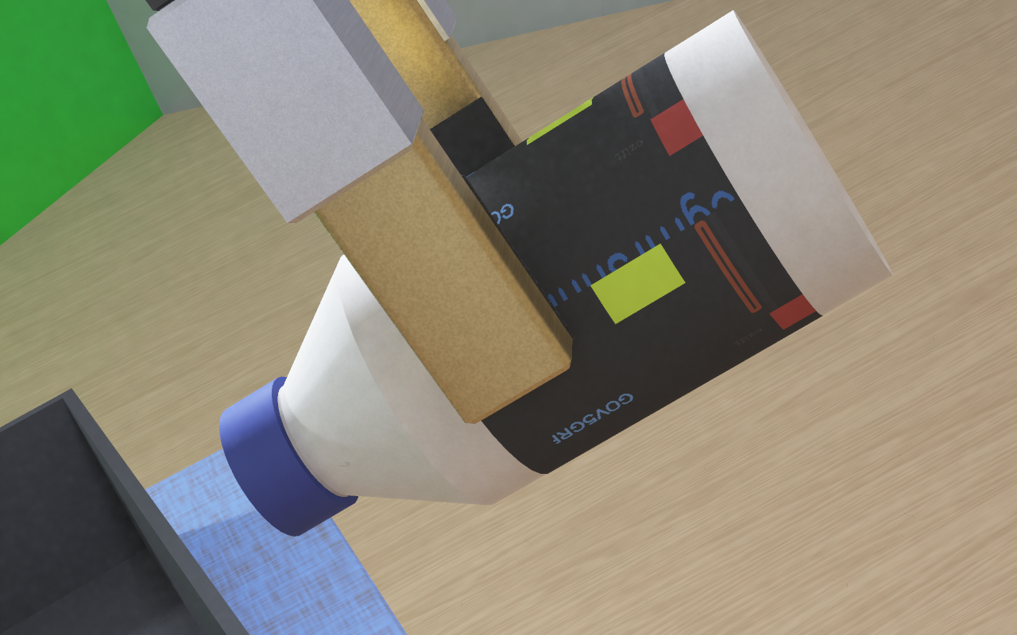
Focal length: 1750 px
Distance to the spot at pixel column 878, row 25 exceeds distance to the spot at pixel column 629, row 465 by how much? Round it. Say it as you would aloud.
one hundred fourteen centimetres
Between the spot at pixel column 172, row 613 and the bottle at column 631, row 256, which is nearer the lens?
the bottle at column 631, row 256
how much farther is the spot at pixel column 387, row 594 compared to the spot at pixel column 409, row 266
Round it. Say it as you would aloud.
two hundred six centimetres
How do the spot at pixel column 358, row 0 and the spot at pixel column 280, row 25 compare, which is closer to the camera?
the spot at pixel column 280, row 25
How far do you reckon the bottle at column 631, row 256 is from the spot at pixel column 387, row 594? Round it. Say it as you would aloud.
two hundred nine centimetres
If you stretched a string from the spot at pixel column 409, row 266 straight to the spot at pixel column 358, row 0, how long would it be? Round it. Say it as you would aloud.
eight centimetres
